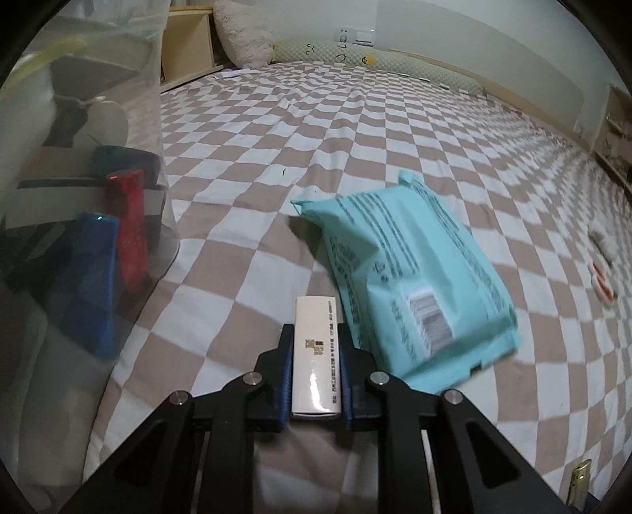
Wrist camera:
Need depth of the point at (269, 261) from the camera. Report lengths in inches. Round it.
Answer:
Looks like 6 inches.
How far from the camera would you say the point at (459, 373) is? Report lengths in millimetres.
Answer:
Depth: 87 millimetres.
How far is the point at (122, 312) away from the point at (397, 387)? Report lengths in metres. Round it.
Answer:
Around 0.14 metres.
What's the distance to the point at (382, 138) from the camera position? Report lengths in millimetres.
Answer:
About 261 millimetres.
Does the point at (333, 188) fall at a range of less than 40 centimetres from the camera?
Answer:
yes
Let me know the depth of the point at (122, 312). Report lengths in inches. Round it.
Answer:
About 4 inches from the camera.
